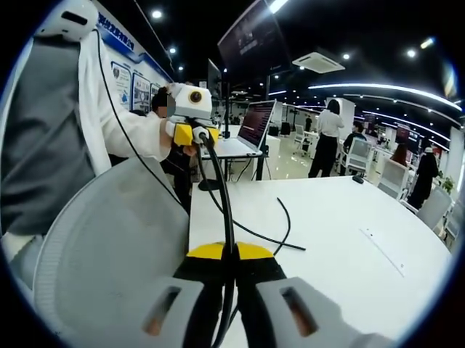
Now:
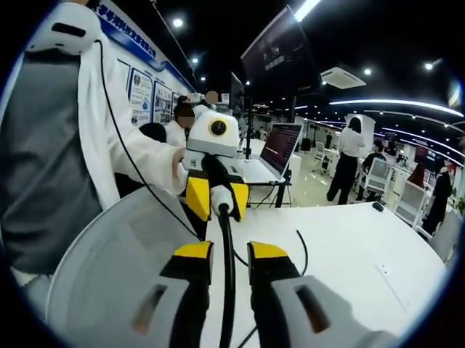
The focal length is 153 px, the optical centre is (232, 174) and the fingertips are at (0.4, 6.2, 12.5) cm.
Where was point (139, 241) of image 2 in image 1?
[129, 206]
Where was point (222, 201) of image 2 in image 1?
[201, 131]
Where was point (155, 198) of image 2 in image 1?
[144, 166]
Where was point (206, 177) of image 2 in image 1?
[189, 124]
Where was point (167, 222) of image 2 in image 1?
[155, 190]
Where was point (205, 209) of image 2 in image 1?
[189, 138]
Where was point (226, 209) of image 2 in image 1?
[204, 136]
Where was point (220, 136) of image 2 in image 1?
[197, 103]
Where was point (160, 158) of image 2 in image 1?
[149, 127]
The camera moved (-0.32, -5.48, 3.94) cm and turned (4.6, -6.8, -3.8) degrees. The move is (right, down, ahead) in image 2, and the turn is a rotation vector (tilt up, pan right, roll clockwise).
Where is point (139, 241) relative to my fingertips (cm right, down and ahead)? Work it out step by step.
Match in image 1: (129, 206)
Lens distortion: too large to triangulate
Depth by eye ≈ 22.3 cm
Right of the camera ≈ -17.2 cm
Down from the camera ≈ 12.3 cm
From the fingertips = (right, down, depth) - fingertips = (-17.2, 12.3, 22.3) - (0.4, 6.2, 12.5) = (-17.6, 6.1, 9.8) cm
Would the fingertips close on that exact spot? no
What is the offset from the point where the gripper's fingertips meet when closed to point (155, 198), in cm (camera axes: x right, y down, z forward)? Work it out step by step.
Match in image 1: (144, 166)
Lens distortion: too large to triangulate
Depth by eye ≈ 29.2 cm
Right of the camera ≈ -16.2 cm
Down from the camera ≈ 5.0 cm
From the fingertips = (right, down, depth) - fingertips = (-16.2, 5.0, 29.2) - (0.4, 6.2, 12.5) = (-16.6, -1.2, 16.7) cm
Would the fingertips close on that exact spot? no
